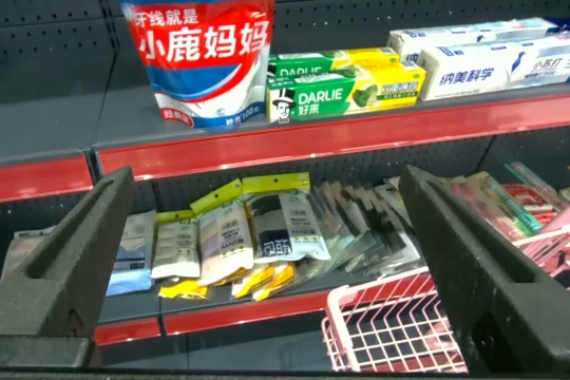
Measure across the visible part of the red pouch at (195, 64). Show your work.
Real size ≈ 13.4 cm
Opposite edges: (143, 64), (267, 64)
Apparent size = 267 − 143 = 124 px
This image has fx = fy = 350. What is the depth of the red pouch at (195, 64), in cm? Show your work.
Distance = focal length × real size / apparent size = 350 × 13.4 / 124 = 37.8 cm
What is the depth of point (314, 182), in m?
0.883
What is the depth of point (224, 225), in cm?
76.4
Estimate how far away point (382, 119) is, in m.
0.424
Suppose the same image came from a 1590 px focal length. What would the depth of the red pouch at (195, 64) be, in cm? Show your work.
Distance = focal length × real size / apparent size = 1590 × 13.4 / 124 = 171.8 cm
